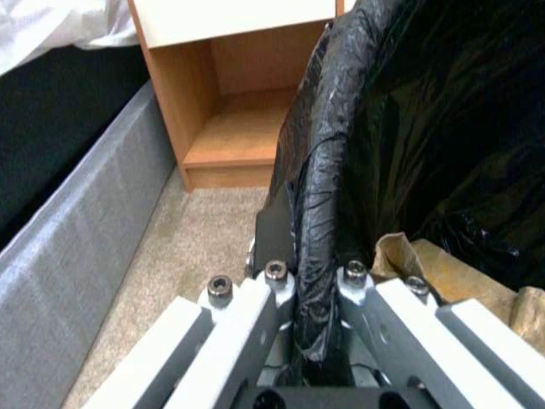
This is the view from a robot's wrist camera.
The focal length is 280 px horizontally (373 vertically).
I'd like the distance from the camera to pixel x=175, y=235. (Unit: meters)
0.638 meters
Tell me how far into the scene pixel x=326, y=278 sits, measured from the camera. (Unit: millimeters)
92 millimeters
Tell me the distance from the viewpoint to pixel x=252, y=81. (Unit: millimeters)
902 millimeters
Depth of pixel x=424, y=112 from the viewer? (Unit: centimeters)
18.1 centimeters
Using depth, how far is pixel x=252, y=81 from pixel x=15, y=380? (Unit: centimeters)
76.4 centimeters
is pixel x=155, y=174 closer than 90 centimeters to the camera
yes
